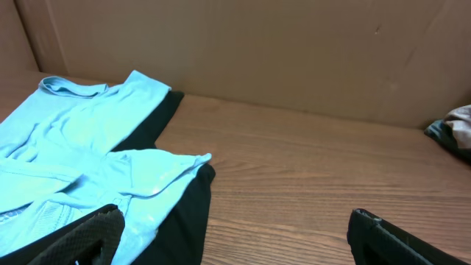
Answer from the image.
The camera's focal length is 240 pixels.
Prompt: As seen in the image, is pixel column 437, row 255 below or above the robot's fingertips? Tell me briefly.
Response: Pixel column 437, row 255 appears below the robot's fingertips in the image.

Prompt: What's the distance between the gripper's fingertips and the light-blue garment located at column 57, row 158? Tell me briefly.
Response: That's about 33.0 centimeters.

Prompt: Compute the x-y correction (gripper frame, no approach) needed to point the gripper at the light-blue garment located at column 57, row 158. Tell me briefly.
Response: Move 24.2 centimeters to the left and 10.0 centimeters down.

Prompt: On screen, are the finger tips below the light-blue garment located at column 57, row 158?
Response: Yes.

